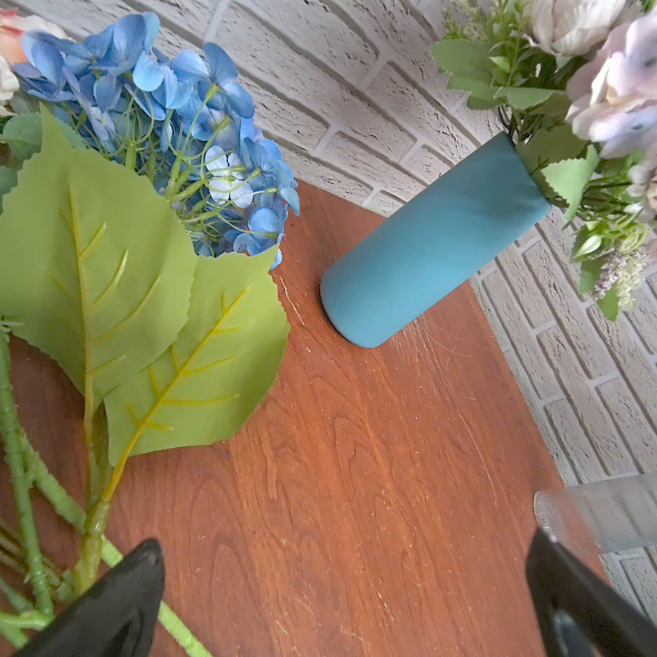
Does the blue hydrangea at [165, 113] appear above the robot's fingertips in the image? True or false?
True
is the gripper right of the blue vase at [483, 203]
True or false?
False
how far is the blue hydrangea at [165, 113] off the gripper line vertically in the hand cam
4.1 inches up
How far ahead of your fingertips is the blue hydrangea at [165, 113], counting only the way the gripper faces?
8.3 inches
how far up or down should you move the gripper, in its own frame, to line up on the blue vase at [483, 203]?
1.9 inches up
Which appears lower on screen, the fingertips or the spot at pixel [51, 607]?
The spot at pixel [51, 607]
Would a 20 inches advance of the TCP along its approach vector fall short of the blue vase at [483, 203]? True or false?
False
